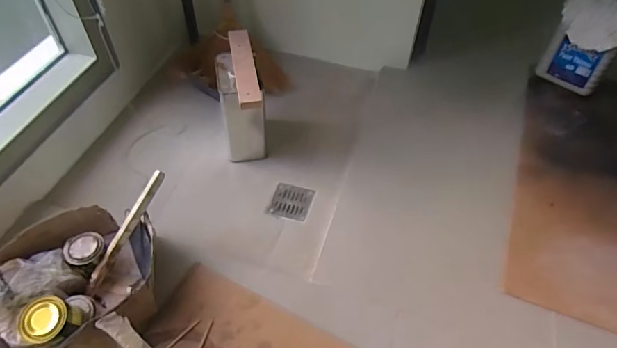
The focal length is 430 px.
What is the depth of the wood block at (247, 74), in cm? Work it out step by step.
Edge pixels: (239, 29), (252, 108)
Real size: about 19.0 cm
Apparent size = sqrt((252 - 239)^2 + (108 - 29)^2) = 80 px
Distance from the camera = focal length * real size / apparent size = 430 * 19.0 / 80 = 102.1 cm
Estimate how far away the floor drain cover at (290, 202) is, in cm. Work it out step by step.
Edge pixels: (272, 197), (310, 206)
Real size: about 9.9 cm
Apparent size = sqrt((310 - 272)^2 + (206 - 197)^2) = 39 px
Distance from the camera = focal length * real size / apparent size = 430 * 9.9 / 39 = 109.2 cm
